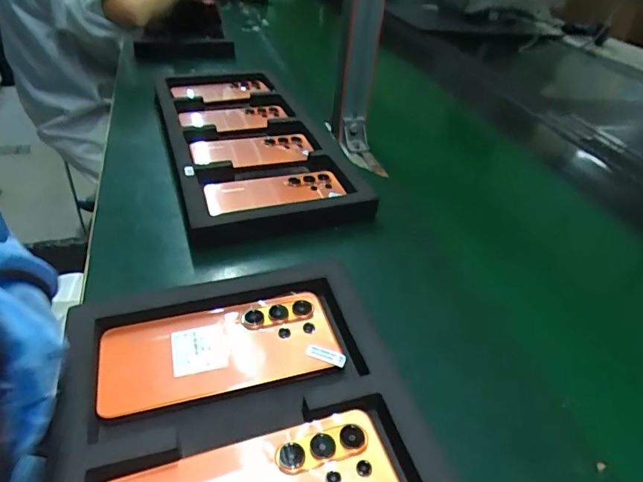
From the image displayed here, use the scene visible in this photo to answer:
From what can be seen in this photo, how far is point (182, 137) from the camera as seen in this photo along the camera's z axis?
2.086 feet

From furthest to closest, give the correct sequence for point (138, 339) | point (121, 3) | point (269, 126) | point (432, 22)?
point (432, 22) → point (121, 3) → point (269, 126) → point (138, 339)

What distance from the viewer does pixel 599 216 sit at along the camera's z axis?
1007 millimetres

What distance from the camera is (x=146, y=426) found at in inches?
11.53

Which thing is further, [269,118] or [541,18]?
[541,18]

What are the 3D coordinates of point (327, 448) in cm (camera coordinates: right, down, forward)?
(0.4, 13.0, 28.7)

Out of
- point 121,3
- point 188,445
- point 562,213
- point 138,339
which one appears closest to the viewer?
point 188,445

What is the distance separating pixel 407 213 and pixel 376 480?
1.04 metres

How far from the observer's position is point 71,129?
1.04m

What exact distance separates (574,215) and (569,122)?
224mm

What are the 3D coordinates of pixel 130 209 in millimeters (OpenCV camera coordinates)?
(-229, -38, 547)

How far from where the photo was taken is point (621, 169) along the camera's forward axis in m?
0.88

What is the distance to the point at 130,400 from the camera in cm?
30.4

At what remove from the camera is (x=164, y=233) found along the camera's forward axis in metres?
0.51

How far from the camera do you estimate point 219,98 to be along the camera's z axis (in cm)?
79.6

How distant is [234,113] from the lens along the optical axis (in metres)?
0.73

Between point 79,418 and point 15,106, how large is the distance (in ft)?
7.55

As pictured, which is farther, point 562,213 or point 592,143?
point 562,213

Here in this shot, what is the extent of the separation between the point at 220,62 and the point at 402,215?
23.99 inches

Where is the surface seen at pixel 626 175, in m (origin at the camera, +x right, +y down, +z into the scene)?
(0.593, -0.127, 0.890)

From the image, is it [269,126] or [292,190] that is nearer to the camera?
[292,190]

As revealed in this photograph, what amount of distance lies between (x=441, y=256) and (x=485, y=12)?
0.83 m

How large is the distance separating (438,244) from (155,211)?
0.93 metres
